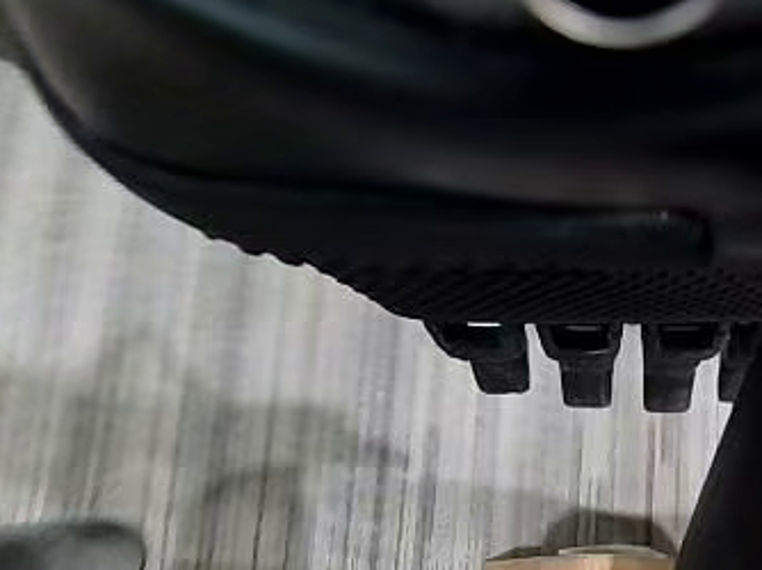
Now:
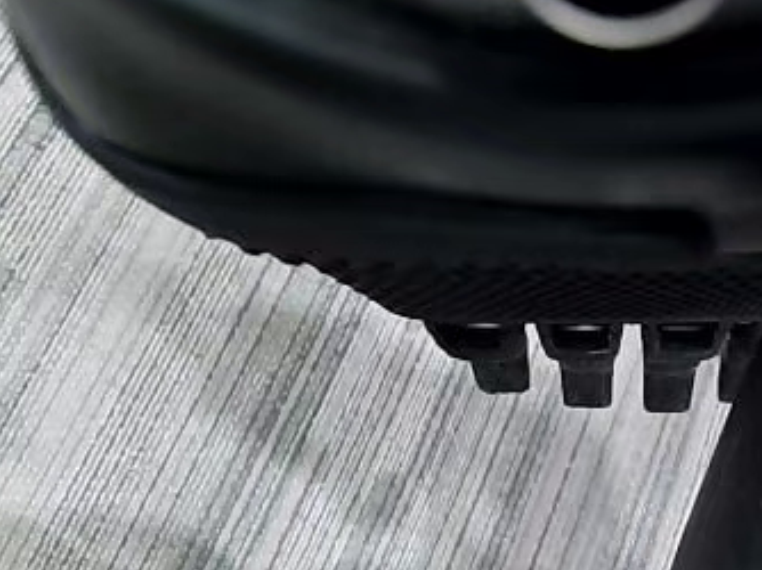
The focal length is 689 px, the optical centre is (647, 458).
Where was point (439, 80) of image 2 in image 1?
on the gripper
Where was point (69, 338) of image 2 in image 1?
out of view
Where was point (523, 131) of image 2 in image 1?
on the gripper
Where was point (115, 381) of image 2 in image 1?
out of view
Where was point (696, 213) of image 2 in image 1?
on the gripper
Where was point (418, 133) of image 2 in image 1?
on the gripper
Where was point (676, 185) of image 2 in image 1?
on the gripper
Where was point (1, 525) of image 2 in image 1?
out of view
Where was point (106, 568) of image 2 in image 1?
out of view
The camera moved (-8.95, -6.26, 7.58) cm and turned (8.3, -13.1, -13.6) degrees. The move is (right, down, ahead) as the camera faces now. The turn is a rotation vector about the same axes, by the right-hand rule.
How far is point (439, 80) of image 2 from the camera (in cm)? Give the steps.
Same point in image 1: it moves with the camera, so can't triangulate
Estimated depth ≈ 4.7 cm
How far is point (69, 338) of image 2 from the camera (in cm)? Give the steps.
Same point in image 1: out of view, so can't triangulate
Estimated depth ≈ 49.6 cm
